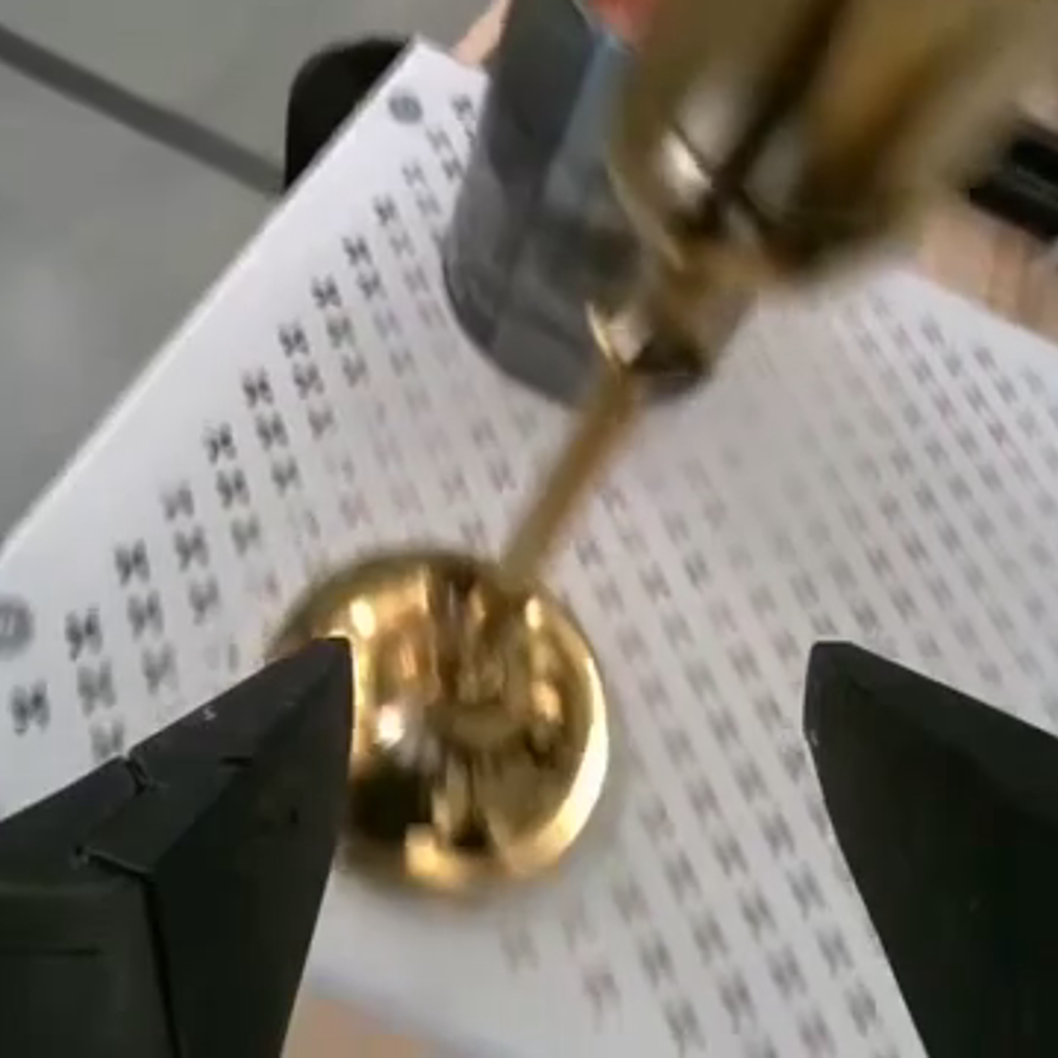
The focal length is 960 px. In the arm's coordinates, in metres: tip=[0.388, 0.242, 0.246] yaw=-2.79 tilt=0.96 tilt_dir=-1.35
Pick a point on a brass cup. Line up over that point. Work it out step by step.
Brass cup: pixel (483, 739)
Spot straight below the gripper: (495, 865)
Error right in the image ≈ -0.004 m
Error up in the image ≈ 0.021 m
Image right, in the arm's axes = (cos(yaw), sin(yaw)) = (cos(-2.79), sin(-2.79)) = (-0.939, -0.344)
Image up, in the arm's axes = (-sin(yaw), cos(yaw)) = (0.344, -0.939)
Move = error right × image right + error up × image up = -0.004 × (-0.939, -0.344) + 0.021 × (0.344, -0.939) = (0.011, -0.018) m
Target = tip + move = (0.388, 0.242) + (0.011, -0.018) = (0.399, 0.224) m
Length of the move = √(0.011² + (-0.018)²) = 0.021 m
Already lined up (within 0.02 m)? 0.021 ≥ 0.02, so no
